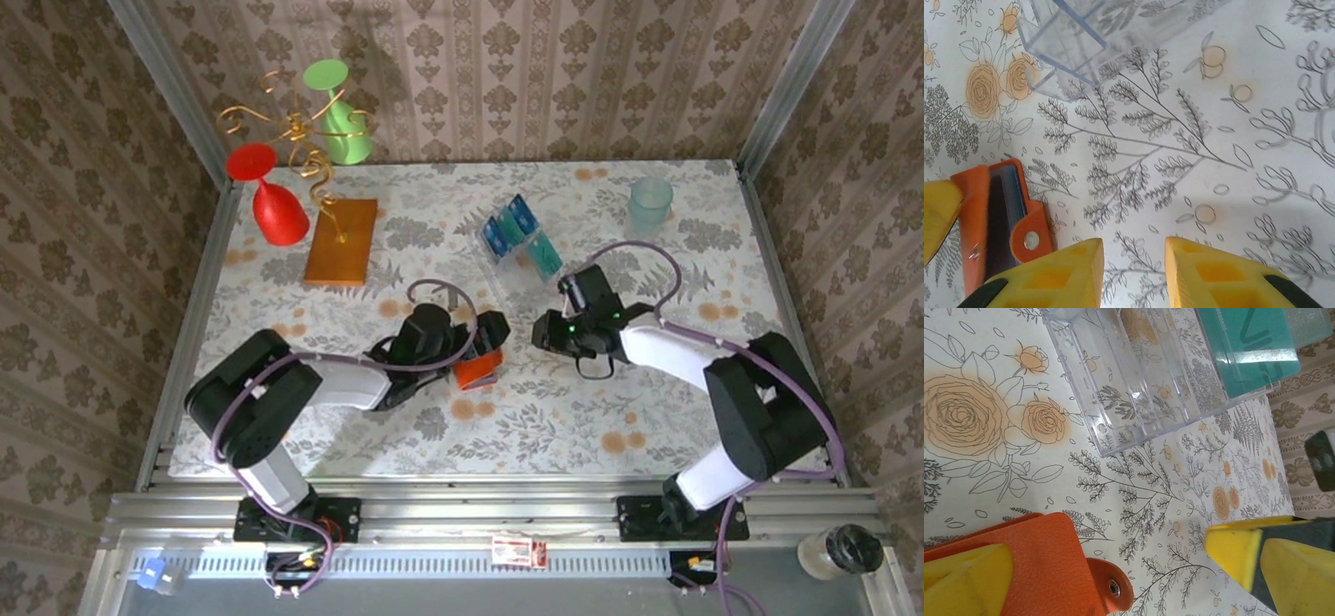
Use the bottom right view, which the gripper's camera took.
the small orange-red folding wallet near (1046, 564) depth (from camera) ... 10.6 cm
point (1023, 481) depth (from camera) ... 13.0 cm
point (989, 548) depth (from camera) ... 8.6 cm
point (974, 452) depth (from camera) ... 11.6 cm
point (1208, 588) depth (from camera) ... 23.2 cm
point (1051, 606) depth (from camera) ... 10.3 cm
